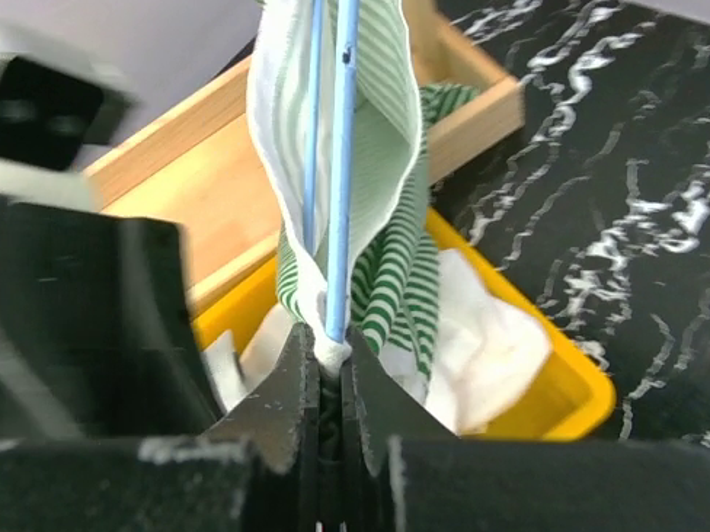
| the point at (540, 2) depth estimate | 58.8 centimetres |
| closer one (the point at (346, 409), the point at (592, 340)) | The point at (346, 409) |
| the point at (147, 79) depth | 66.3 centimetres |
